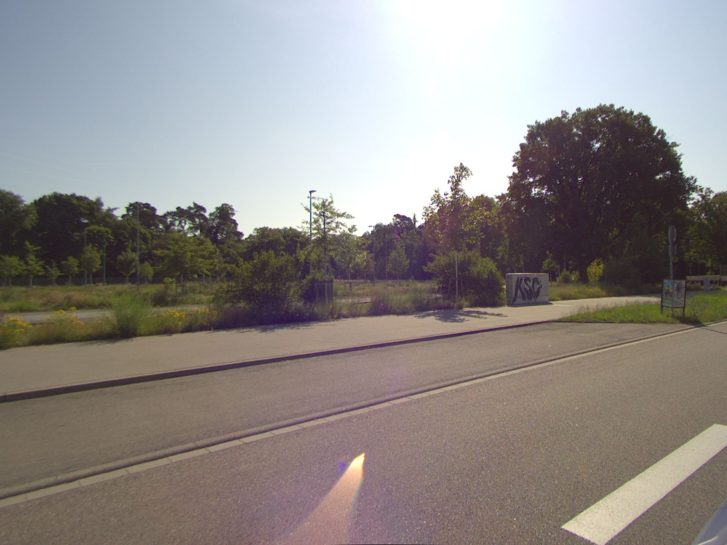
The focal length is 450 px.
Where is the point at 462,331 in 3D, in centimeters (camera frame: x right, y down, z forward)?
(244, 141, 1098)

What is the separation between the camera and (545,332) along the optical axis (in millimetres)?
11184

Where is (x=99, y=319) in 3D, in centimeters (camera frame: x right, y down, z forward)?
(-607, 104, 1076)

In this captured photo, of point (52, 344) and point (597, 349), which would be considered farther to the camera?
point (52, 344)

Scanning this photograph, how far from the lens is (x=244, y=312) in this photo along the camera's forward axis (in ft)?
43.6

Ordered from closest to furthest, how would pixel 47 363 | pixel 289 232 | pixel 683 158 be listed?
pixel 47 363
pixel 289 232
pixel 683 158

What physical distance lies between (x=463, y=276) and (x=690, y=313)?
361 inches

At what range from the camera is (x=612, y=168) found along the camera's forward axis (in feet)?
137

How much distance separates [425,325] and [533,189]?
53961mm

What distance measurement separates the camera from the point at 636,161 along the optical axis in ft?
137

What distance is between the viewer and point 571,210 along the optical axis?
151 ft

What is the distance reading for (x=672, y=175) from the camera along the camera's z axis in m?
42.9

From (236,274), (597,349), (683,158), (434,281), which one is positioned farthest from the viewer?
(683,158)

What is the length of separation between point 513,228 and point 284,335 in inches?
1670

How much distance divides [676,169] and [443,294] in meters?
35.4

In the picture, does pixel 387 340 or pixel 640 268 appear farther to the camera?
pixel 640 268

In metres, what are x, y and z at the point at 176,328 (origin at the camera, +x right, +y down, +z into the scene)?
(-4.71, 1.36, 11.71)

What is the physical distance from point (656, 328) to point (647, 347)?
12.1ft

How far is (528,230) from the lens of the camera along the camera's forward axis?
46.5m

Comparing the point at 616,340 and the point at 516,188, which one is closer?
the point at 616,340

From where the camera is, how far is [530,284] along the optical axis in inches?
835

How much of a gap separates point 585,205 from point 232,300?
42.4 metres

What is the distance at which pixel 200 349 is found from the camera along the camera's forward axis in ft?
29.0
